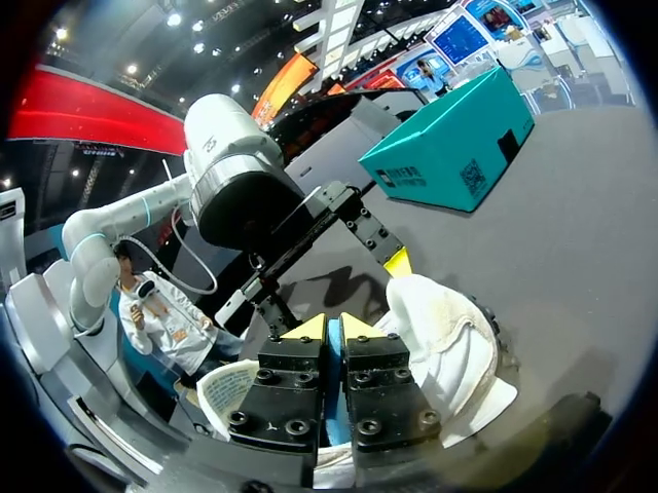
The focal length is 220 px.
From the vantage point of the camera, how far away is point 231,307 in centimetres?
195.7

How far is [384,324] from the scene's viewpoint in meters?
0.130

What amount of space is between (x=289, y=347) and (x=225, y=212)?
0.312 feet

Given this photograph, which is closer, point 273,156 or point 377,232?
point 377,232

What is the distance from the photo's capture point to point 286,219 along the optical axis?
0.173 metres

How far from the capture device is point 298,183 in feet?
7.964

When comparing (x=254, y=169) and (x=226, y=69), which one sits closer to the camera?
(x=254, y=169)

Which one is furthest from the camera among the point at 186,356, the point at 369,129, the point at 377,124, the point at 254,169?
the point at 369,129

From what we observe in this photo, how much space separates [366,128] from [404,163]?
2.343m

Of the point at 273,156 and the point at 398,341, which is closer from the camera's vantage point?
the point at 398,341

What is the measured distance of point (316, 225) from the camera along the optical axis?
17.9 centimetres

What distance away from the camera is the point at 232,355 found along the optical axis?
3.769ft

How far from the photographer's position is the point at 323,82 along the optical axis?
542.3 centimetres

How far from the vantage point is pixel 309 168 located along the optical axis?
2405 millimetres

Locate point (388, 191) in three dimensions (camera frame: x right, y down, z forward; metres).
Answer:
(0.150, -0.124, 0.579)

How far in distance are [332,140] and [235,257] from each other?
1.863m

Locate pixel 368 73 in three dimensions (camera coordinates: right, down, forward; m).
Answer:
(1.118, -5.237, 5.499)

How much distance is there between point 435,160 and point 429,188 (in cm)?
8.8

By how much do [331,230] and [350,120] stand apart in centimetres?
201.2

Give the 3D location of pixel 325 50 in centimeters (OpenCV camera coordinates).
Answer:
(-25.6, -574.6, 491.8)

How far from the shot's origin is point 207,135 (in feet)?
0.652

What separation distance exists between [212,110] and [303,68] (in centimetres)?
673.2

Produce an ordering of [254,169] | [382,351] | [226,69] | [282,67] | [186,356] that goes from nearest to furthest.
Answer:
1. [382,351]
2. [254,169]
3. [186,356]
4. [226,69]
5. [282,67]
